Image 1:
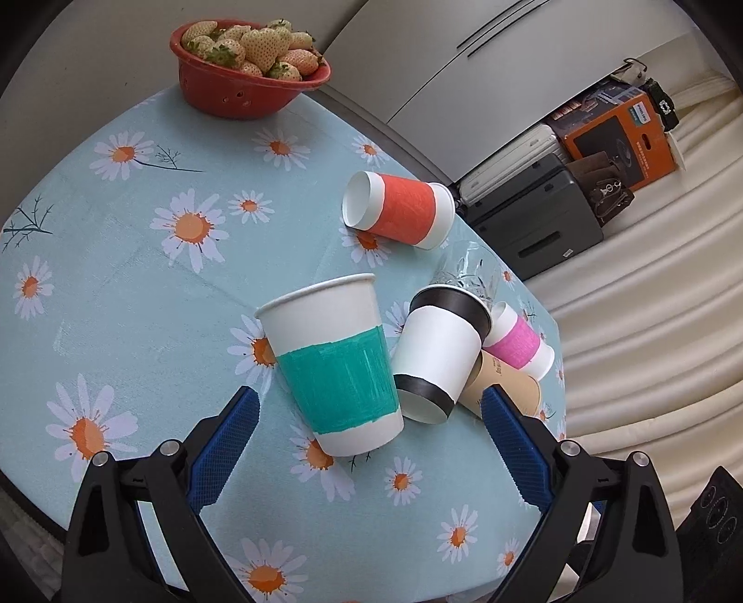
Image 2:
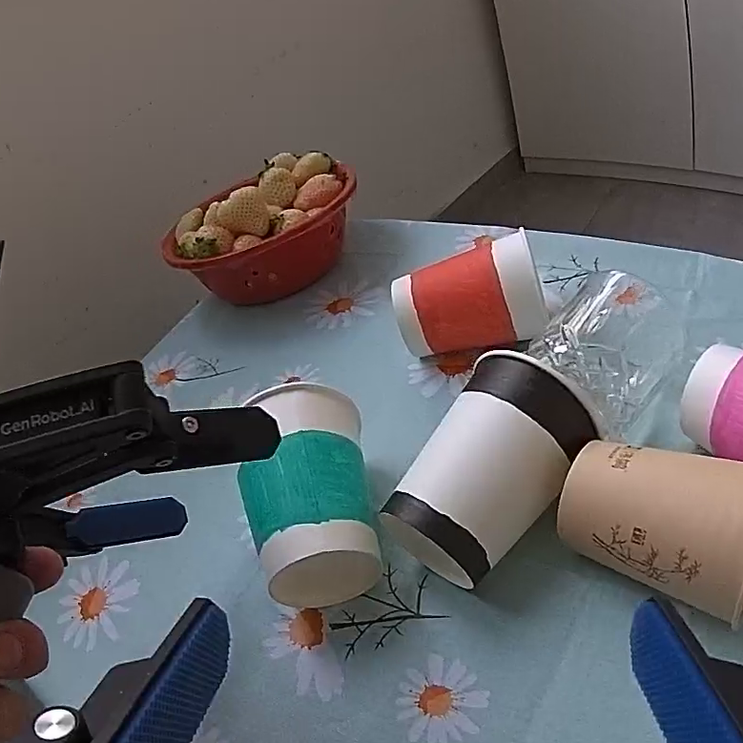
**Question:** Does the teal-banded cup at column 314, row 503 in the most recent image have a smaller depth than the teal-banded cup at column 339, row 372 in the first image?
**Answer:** no

